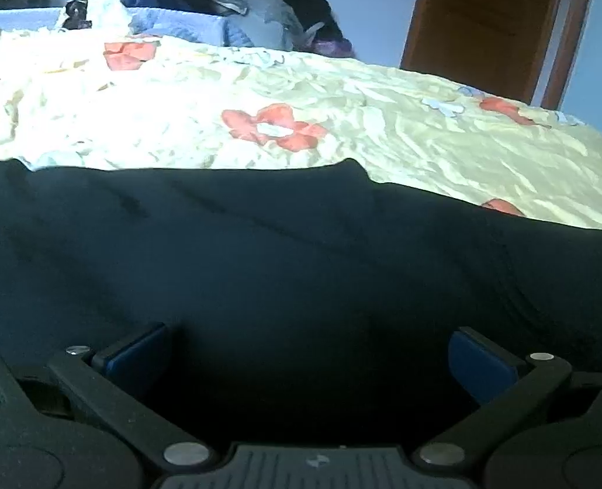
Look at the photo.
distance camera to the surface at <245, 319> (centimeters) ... 16
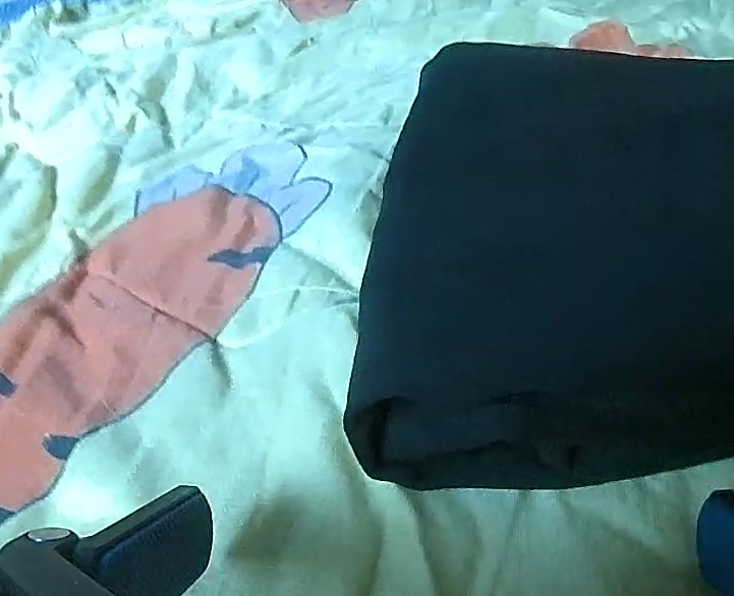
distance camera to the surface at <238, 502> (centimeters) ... 17
